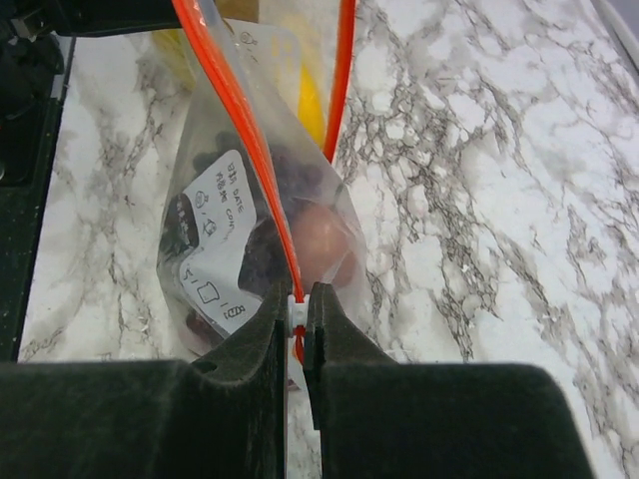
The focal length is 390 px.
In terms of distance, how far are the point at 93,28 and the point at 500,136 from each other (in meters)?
0.411

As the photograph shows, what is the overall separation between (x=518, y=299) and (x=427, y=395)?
0.389 metres

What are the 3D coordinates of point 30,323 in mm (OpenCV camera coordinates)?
(-245, 69, 327)

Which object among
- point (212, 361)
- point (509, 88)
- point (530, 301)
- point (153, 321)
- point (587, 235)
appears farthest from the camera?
point (509, 88)

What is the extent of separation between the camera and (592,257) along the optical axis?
1.315 feet

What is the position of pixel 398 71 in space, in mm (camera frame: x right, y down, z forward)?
(95, -208, 479)

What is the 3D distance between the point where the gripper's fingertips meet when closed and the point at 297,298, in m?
0.019

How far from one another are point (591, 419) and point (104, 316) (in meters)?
0.430

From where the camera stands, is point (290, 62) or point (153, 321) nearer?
point (290, 62)

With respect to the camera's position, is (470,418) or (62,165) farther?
(62,165)

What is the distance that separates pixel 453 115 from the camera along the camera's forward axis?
45.9cm

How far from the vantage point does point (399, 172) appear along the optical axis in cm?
42.0

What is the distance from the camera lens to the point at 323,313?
0.107 metres

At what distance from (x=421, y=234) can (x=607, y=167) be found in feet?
0.823

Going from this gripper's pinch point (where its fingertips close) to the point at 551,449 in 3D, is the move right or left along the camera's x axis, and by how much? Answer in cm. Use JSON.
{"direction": "right", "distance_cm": 2.5}

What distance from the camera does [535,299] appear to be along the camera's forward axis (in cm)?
37.7

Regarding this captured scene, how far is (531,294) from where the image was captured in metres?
0.378

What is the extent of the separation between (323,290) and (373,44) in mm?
455

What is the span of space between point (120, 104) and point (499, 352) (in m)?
0.460

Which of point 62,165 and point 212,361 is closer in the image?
point 212,361

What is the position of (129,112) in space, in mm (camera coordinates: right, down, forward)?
(-207, -139, 421)

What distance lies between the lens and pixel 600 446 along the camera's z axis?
329mm

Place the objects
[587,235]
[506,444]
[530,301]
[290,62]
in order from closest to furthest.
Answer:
[506,444] → [290,62] → [530,301] → [587,235]

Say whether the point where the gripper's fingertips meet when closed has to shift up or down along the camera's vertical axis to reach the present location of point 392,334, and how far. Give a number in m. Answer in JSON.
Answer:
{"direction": "down", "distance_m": 0.065}

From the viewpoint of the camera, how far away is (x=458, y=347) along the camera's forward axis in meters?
0.351

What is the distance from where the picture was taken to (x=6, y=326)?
1.062ft

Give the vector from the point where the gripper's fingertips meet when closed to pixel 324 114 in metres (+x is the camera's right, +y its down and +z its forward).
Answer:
(0.010, -0.130, 0.196)
